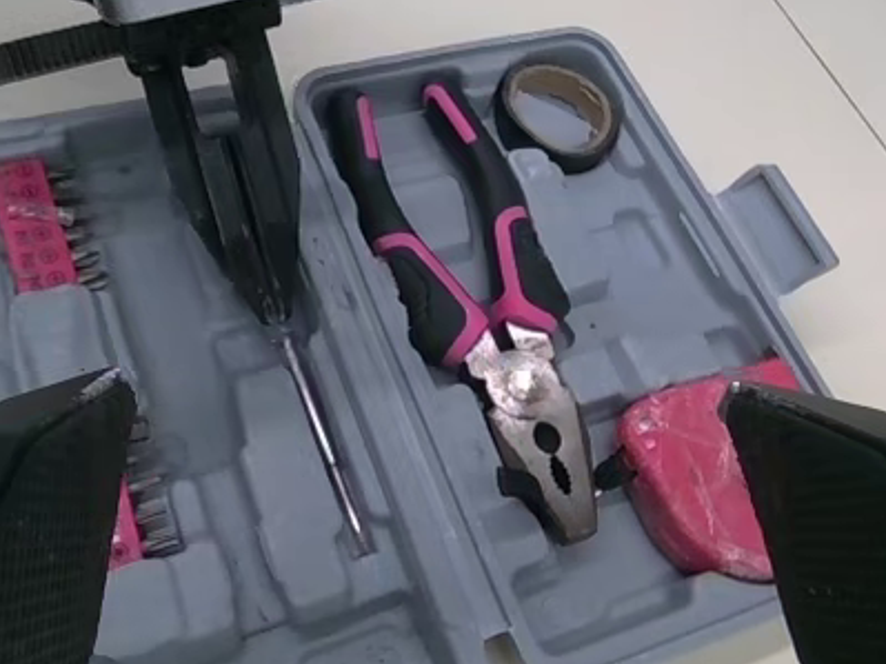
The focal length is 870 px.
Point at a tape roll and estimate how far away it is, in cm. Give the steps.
Pixel: (554, 112)
Edges: (498, 90), (614, 141)
Apparent size = √((614 − 498)² + (141 − 90)²) = 127 px
True size ≈ 4.3 cm
Depth = focal length × true size ÷ apparent size = 870 × 4.3 ÷ 127 = 29.5 cm
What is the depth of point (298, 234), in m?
0.231
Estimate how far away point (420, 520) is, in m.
0.220
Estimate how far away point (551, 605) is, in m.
0.222
